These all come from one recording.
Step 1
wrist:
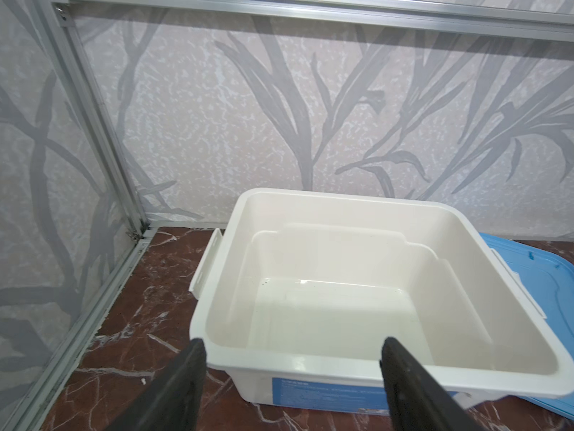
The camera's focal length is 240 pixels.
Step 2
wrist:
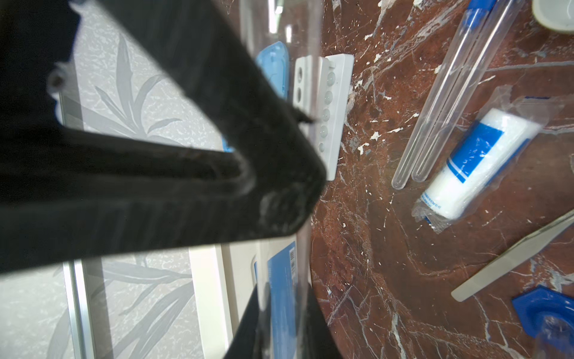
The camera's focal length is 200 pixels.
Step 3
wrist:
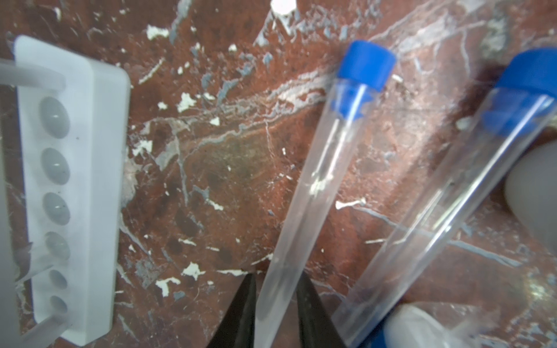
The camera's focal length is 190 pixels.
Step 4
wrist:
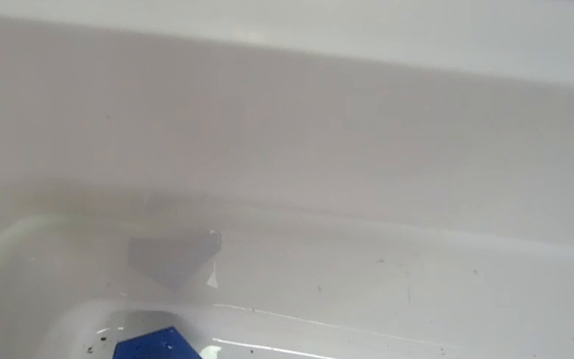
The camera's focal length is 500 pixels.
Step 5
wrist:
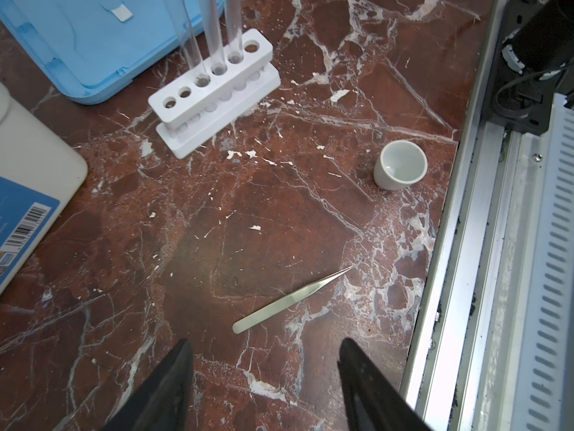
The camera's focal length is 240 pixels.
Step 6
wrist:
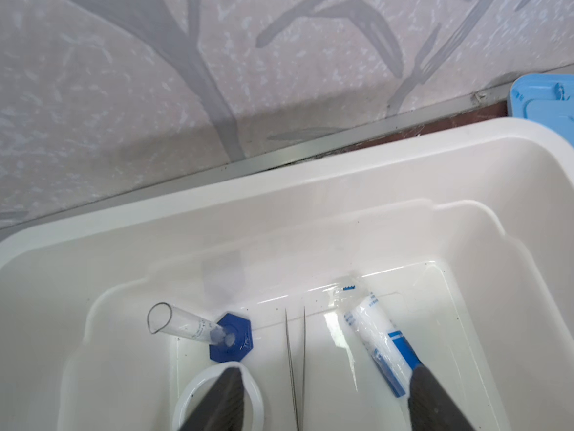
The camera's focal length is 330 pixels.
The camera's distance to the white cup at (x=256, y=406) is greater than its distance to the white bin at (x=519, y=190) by 7.4 cm.
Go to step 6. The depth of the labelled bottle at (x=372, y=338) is 27.3 cm.
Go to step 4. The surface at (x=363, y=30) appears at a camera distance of 6.5 cm.
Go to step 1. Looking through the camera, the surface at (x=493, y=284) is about 26.7 cm away.
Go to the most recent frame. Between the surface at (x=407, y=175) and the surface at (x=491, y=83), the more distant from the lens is the surface at (x=491, y=83).
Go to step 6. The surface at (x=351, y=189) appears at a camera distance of 19.1 cm.
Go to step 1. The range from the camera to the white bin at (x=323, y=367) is 18.7 cm.
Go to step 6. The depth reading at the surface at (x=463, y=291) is 29.0 cm.
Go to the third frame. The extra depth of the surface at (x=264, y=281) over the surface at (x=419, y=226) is 2.2 cm.
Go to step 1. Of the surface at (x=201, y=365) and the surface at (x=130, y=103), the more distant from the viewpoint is the surface at (x=130, y=103).
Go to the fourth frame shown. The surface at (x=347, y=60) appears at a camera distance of 6.5 cm.
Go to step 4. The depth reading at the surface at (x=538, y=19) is 7.0 cm.
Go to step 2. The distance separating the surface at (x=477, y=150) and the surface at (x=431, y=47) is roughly 10.4 cm.
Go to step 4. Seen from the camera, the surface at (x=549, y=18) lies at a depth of 7.0 cm.
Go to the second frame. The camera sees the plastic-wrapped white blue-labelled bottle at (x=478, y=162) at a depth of 14.7 cm.
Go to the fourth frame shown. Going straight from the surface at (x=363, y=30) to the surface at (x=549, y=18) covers 2.3 cm.
